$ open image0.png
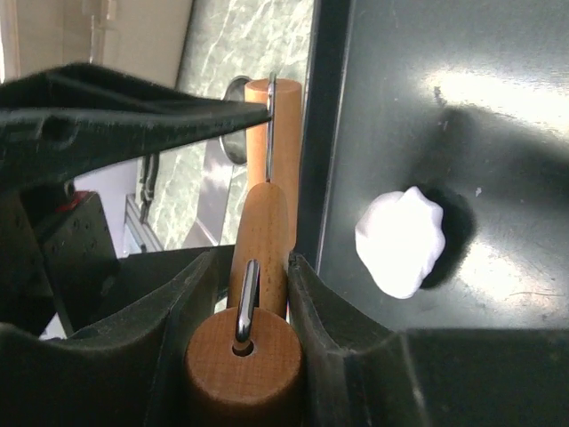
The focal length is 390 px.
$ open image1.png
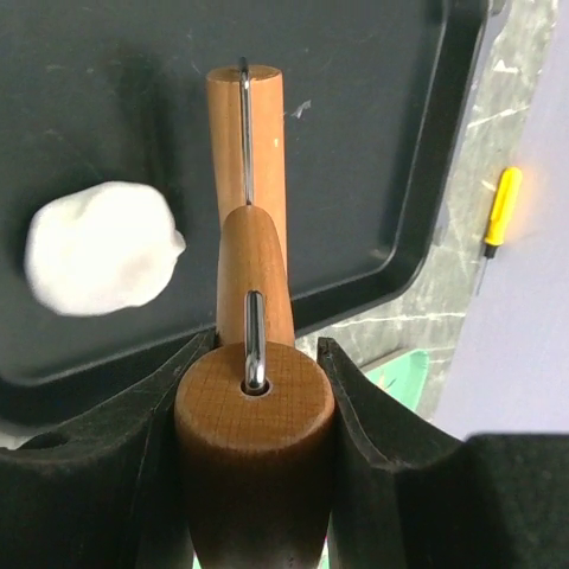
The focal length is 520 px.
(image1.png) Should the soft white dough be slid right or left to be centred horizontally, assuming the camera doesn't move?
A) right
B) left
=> A
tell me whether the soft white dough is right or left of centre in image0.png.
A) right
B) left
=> A
